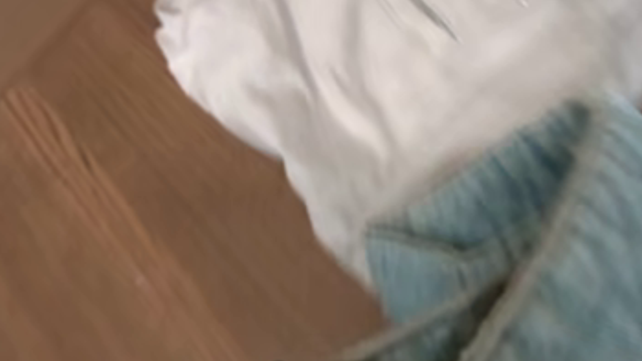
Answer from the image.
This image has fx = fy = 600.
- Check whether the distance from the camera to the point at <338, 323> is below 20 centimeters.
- nope
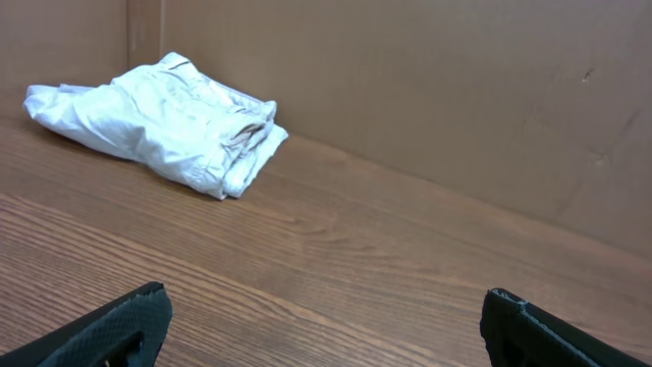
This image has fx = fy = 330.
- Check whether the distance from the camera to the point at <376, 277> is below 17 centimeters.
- nope
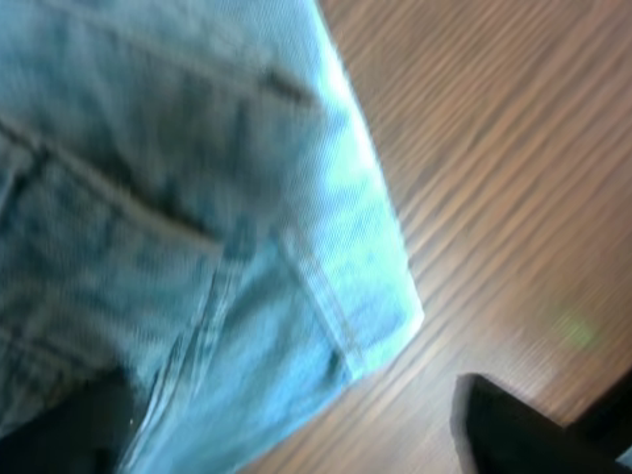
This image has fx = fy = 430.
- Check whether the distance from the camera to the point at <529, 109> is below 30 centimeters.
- yep
